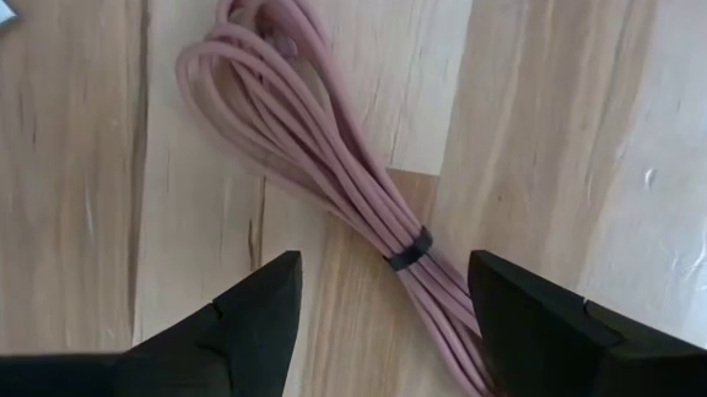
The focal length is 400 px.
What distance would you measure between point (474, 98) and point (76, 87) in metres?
0.118

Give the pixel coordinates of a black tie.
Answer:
[410, 251]

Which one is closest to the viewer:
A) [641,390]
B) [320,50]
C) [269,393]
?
[641,390]

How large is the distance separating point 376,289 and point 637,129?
0.309ft

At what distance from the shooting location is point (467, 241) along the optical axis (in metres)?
0.125

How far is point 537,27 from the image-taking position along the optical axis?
0.116 meters

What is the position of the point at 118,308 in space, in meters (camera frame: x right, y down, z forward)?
(-0.075, 0.035, 0.127)

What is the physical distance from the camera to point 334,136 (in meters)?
0.115

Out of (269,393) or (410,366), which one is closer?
(269,393)

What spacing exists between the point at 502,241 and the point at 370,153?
50mm

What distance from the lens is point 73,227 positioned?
0.404ft

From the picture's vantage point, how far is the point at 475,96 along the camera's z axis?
4.66 inches

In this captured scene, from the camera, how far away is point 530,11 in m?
0.115

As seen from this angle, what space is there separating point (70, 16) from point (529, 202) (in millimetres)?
147

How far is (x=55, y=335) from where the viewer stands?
128mm

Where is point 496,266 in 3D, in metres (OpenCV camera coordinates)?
(0.033, 0.016, 0.093)

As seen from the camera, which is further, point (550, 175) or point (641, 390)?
point (550, 175)

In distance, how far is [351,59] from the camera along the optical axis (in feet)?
0.383
